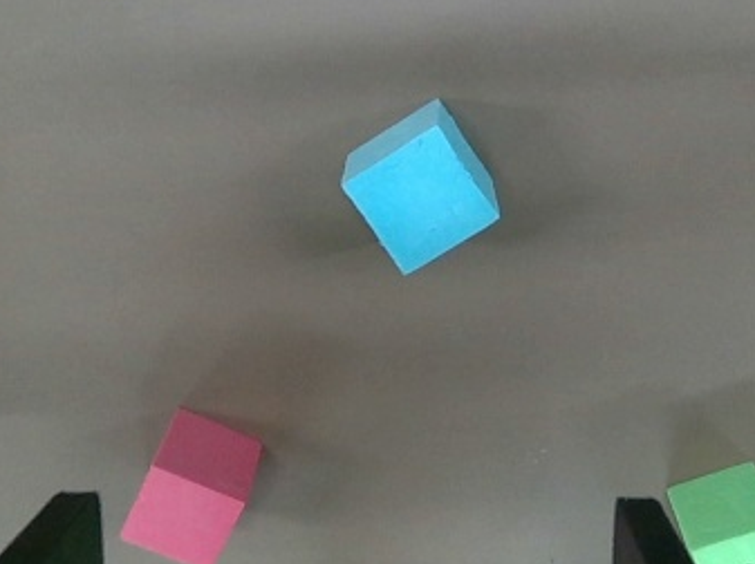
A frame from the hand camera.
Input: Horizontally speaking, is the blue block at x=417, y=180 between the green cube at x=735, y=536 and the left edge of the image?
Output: yes
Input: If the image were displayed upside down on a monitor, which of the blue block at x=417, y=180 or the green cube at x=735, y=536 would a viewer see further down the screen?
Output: the blue block
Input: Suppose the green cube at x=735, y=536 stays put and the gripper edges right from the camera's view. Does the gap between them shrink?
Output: yes
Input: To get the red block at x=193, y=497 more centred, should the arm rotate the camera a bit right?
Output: no
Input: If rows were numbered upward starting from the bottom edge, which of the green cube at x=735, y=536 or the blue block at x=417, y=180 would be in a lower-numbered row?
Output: the green cube
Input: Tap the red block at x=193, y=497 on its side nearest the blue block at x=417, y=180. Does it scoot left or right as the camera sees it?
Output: left
